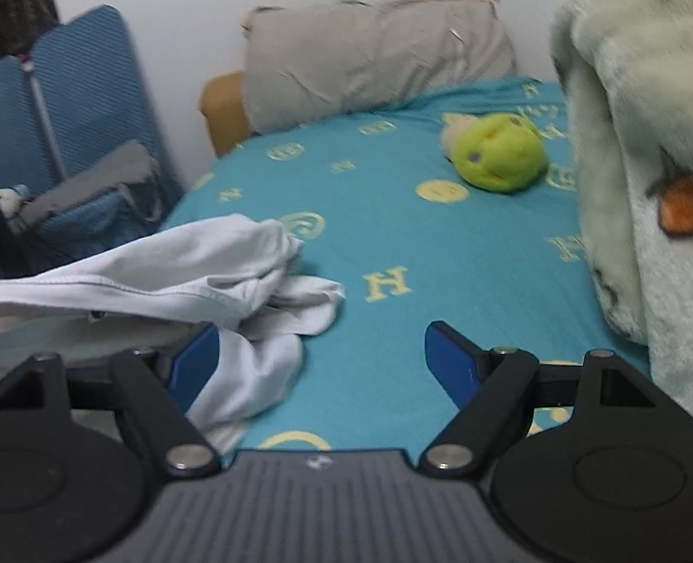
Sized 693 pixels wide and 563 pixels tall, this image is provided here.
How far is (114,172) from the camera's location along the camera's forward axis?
3.333ft

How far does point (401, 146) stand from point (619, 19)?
578 millimetres

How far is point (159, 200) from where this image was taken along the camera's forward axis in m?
1.05

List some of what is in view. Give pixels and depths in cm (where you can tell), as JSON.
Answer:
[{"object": "garment", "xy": [171, 284]}, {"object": "grey pillow", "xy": [374, 57], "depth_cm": 92.4}, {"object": "sheet", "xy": [404, 236], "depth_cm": 50.3}, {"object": "green plush toy", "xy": [496, 152], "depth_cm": 54.3}, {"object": "bulky pale green blanket", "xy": [684, 188], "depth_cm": 19.3}]

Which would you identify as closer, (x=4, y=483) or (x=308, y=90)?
(x=4, y=483)

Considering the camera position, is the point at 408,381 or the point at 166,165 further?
the point at 166,165

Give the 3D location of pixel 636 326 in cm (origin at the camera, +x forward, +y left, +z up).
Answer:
(26.8, -20.7, -3.9)

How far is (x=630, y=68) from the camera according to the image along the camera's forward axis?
0.19 m

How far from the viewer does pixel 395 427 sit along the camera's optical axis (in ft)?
0.94

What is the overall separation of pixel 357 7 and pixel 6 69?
1180 mm

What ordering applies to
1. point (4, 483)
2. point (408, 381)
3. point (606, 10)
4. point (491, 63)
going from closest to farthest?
point (4, 483) < point (606, 10) < point (408, 381) < point (491, 63)

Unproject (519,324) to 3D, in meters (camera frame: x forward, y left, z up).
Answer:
(0.349, -0.143, -0.039)

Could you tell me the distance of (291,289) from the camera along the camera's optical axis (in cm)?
38.5

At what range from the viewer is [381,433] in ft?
0.93

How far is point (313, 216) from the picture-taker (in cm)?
59.6

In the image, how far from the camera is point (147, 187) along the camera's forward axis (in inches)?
39.40

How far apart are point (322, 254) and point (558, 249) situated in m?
0.26

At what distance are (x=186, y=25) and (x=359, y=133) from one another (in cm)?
66.4
